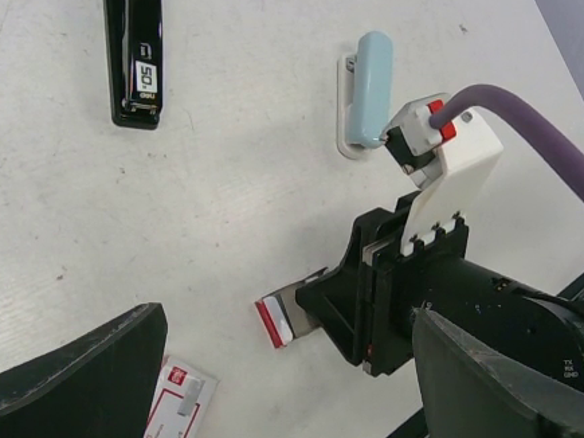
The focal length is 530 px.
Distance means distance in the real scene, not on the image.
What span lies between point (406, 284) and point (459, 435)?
0.589 feet

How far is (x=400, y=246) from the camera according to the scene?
10.77 inches

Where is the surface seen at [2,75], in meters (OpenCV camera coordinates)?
(-0.188, -0.092, 0.351)

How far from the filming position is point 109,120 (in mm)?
377

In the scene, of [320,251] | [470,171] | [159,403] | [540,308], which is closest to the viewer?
[540,308]

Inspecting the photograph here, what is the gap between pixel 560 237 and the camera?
0.600 m

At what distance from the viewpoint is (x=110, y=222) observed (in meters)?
0.356

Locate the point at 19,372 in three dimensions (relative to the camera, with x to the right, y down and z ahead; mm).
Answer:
(-50, 28, 95)

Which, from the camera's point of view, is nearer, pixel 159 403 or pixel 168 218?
pixel 159 403

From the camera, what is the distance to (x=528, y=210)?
584 mm

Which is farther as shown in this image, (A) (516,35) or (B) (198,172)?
(A) (516,35)

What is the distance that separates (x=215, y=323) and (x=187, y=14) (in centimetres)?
24.8

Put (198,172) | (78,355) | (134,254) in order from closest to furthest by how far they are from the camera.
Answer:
(78,355) → (134,254) → (198,172)

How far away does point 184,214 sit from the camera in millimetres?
383

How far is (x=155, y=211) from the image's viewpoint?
1.224 ft

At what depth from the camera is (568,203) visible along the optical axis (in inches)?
24.77

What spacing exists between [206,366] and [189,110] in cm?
19.1

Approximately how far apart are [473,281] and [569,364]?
0.092 meters

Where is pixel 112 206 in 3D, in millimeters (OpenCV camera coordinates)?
(-121, -8, 359)

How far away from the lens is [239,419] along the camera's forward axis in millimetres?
356

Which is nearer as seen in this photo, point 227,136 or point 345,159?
point 227,136

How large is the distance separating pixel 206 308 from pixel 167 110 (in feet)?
0.492

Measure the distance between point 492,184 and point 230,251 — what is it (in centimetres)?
31.9
